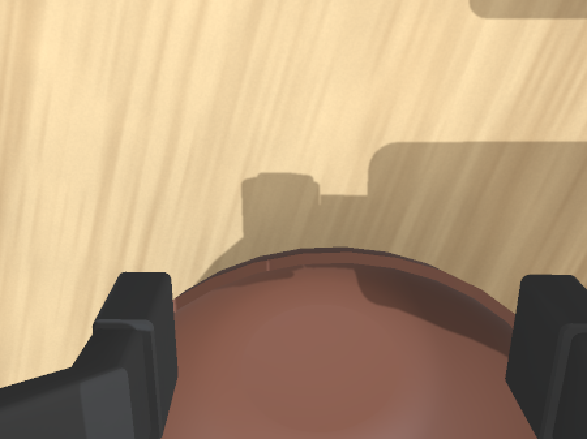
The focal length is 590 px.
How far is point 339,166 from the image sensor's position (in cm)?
18.1

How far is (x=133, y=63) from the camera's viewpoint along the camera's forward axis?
0.166 meters

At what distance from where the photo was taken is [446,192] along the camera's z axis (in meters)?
0.186

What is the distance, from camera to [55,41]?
163 mm

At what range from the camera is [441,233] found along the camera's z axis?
7.55 inches

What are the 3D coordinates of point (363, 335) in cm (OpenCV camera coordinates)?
(2.4, 3.9, 20.3)

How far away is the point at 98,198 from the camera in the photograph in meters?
0.184

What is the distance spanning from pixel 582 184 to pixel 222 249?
114 millimetres

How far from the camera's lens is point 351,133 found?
17.7cm

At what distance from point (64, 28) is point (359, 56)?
0.085m

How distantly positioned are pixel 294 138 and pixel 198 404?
0.099m

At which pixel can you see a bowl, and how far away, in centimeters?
[342, 390], 21.2 centimeters

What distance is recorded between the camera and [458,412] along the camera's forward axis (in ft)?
0.672

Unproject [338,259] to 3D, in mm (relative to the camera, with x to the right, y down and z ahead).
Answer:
(11, 10, 146)
